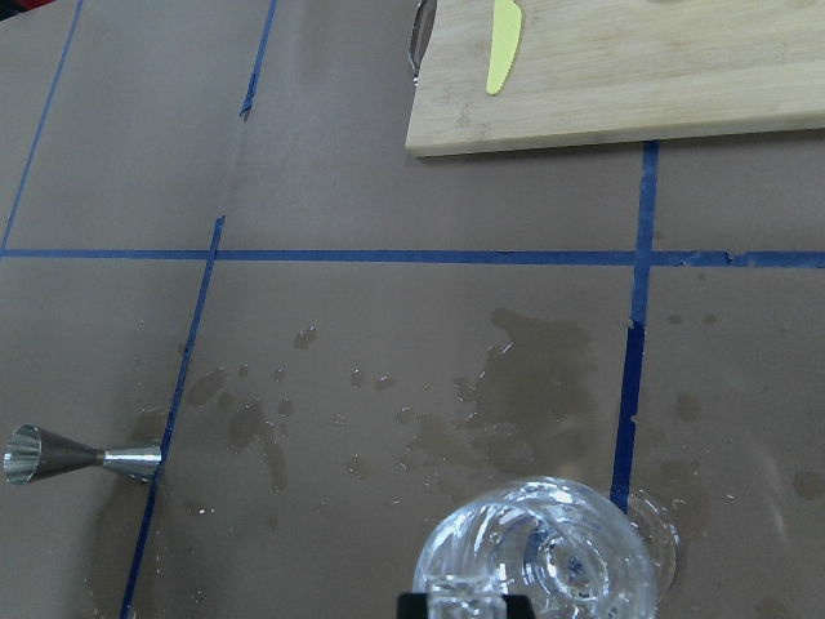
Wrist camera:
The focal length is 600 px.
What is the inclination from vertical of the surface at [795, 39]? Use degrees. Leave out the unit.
89
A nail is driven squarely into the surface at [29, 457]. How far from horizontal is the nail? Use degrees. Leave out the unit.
87
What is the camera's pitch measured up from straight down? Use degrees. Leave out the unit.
32
